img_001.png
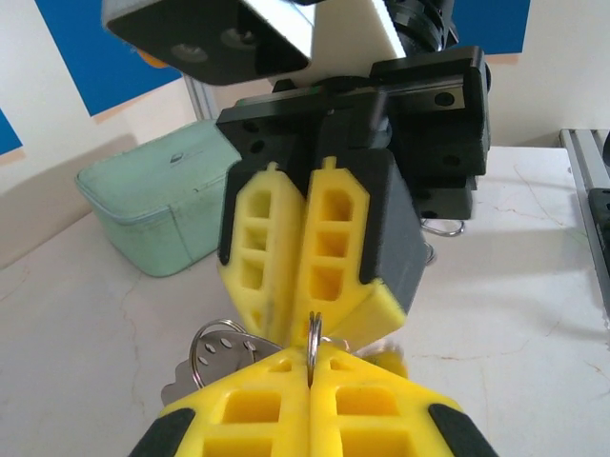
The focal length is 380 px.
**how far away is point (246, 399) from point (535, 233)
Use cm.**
43.7

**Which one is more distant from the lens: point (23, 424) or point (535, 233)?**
point (535, 233)

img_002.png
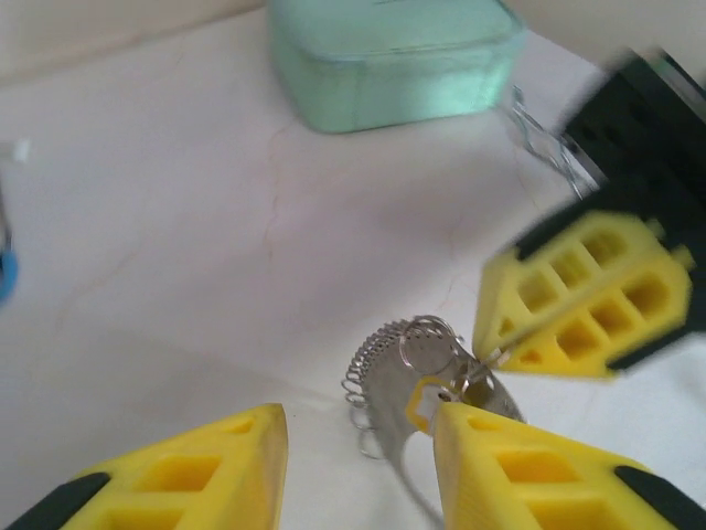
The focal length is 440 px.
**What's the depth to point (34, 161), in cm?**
40.5

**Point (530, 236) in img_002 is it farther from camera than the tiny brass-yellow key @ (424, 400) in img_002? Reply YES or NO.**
NO

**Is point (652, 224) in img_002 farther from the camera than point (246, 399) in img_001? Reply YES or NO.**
YES

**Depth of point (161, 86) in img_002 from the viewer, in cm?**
48.7

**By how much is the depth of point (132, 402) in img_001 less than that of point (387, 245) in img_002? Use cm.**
7.1

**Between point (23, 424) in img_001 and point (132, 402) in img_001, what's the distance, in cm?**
9.3

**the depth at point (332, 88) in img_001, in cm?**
13.0

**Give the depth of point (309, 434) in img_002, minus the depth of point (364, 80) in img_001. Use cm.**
16.1

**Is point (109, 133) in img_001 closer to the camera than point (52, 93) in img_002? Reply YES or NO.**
NO

